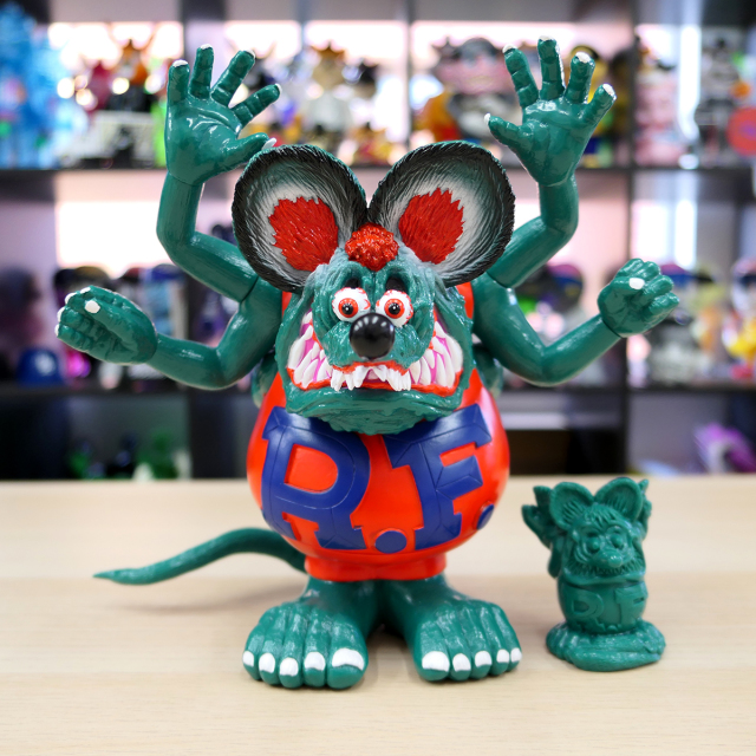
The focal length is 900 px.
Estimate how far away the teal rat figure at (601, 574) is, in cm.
41.8
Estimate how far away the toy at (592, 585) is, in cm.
41.8
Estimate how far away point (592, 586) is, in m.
0.397
